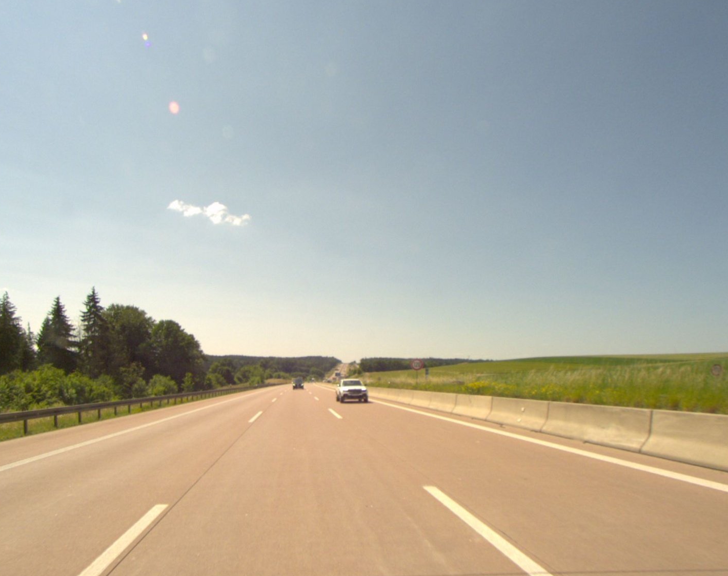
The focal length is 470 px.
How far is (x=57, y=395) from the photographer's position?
54.8 m

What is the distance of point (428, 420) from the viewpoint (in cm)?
1737

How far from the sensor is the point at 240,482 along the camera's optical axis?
23.0 ft

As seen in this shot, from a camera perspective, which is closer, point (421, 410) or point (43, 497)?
point (43, 497)

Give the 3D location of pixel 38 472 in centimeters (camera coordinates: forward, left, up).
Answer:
(774, 633, -348)

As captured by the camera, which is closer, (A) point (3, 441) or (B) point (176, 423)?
(A) point (3, 441)

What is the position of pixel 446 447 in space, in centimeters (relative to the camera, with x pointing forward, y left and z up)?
(1073, -187, -369)

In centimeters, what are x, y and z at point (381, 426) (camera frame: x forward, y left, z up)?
(1536, -56, -463)

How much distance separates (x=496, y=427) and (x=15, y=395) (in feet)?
169

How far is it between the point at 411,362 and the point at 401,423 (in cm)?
1280

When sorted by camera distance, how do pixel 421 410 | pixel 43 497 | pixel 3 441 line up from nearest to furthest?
1. pixel 43 497
2. pixel 3 441
3. pixel 421 410

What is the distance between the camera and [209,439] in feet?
40.9

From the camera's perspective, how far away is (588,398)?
12111 millimetres

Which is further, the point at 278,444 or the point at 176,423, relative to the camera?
the point at 176,423

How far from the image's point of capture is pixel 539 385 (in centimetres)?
1494

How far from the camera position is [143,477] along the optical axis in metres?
7.32

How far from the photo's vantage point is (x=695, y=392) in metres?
9.42

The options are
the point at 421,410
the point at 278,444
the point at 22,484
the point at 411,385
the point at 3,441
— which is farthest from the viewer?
the point at 411,385

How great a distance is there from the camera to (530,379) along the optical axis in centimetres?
1578

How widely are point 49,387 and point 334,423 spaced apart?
185ft

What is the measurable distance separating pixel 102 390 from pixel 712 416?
244 ft

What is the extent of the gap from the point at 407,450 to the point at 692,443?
16.2ft

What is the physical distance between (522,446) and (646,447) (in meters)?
2.43
